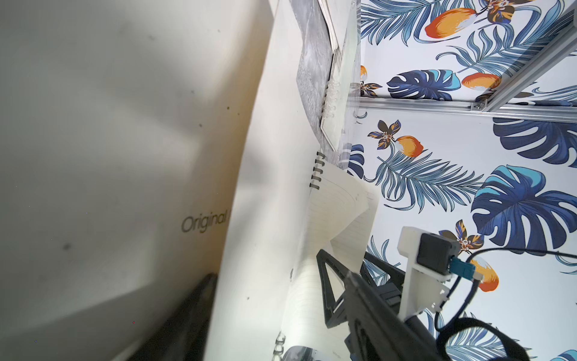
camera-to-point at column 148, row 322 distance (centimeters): 7
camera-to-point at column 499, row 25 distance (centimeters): 43
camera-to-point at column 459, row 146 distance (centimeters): 68
